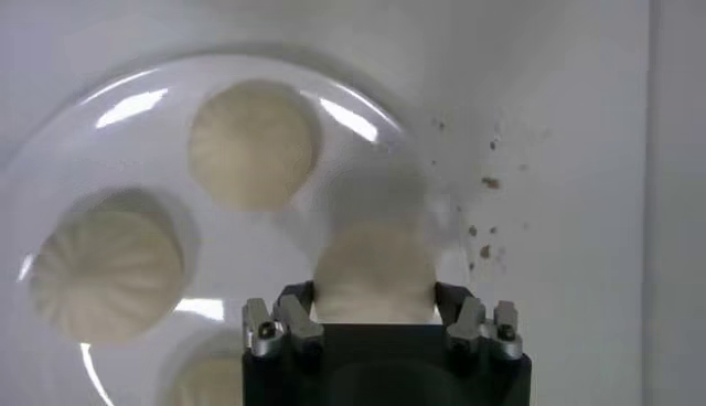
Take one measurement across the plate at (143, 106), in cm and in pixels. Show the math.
True size ~ 20.2 cm
Edge pixels: (139, 72), (239, 328)
Apparent size = sqrt((239 - 139)**2 + (328 - 72)**2) = 275 px
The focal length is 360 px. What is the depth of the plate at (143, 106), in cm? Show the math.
Distance from the camera = focal length * true size / apparent size = 360 * 20.2 / 275 = 26.4 cm
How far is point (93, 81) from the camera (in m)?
0.261
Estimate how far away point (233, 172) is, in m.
0.273
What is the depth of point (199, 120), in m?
0.263
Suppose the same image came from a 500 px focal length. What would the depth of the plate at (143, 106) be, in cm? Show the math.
Distance from the camera = focal length * true size / apparent size = 500 * 20.2 / 275 = 36.7 cm
